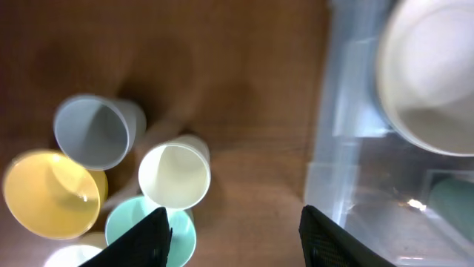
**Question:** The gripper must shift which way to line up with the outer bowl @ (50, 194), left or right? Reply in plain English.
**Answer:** Left!

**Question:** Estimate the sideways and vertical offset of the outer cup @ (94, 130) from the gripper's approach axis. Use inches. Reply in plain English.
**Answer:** It's 6.9 inches to the left and 2.0 inches down in the gripper's frame.

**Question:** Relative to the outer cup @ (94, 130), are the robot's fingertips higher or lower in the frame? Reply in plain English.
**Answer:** The robot's fingertips are lower in the frame.

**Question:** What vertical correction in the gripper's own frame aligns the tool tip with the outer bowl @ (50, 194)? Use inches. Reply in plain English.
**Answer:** It's 6.2 inches down.

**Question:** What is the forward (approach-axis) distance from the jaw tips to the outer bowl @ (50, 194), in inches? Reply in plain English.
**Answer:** 7.9 inches.

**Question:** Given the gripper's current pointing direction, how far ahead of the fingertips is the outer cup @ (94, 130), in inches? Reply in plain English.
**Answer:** Around 7.6 inches to go.

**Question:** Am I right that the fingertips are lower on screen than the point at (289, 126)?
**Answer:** Yes.

